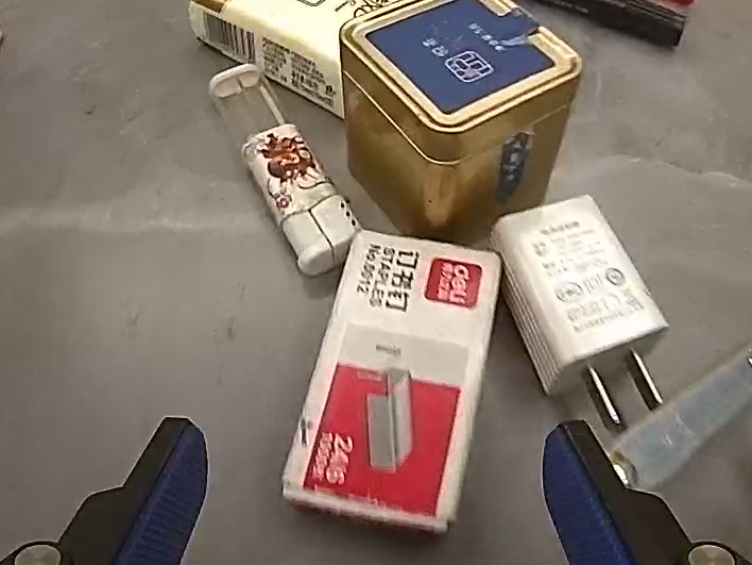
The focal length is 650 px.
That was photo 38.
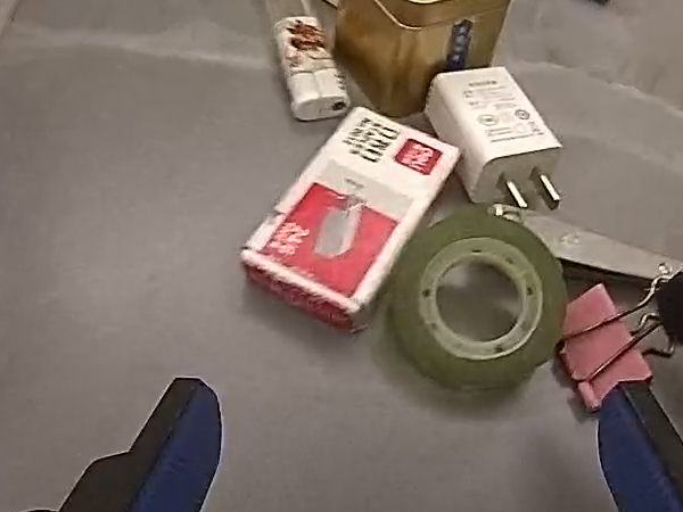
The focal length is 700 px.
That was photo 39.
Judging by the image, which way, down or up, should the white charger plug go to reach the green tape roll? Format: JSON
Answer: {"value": "down"}
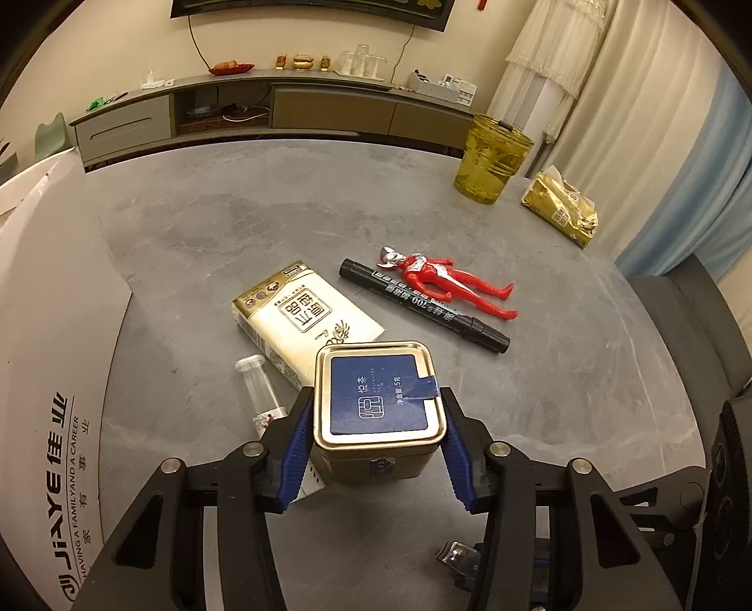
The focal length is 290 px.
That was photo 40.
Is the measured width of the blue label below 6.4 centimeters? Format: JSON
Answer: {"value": true}
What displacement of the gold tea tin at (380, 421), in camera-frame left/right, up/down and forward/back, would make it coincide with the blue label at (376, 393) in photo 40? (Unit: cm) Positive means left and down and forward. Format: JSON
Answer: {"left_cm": 0.1, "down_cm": -0.8, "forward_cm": 0.7}
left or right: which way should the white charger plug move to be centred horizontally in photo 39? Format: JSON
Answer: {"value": "left"}
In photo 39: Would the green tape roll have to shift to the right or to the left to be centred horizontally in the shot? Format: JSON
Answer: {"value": "left"}
